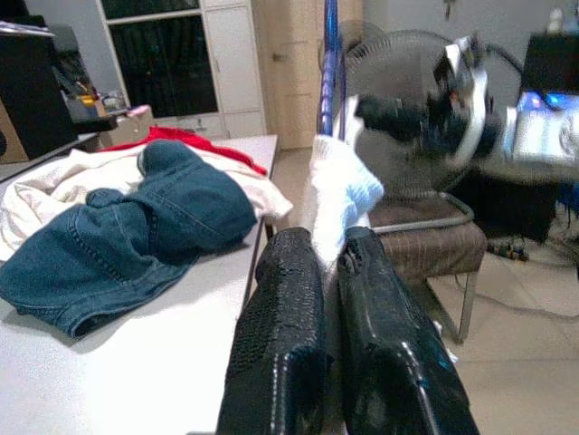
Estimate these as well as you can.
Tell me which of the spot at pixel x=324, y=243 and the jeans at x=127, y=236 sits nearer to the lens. The spot at pixel x=324, y=243
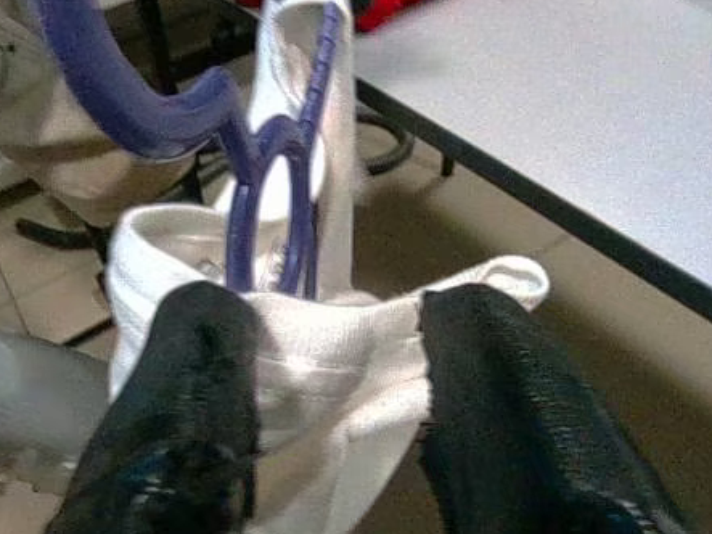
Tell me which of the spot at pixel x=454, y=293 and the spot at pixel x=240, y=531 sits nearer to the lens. The spot at pixel x=240, y=531
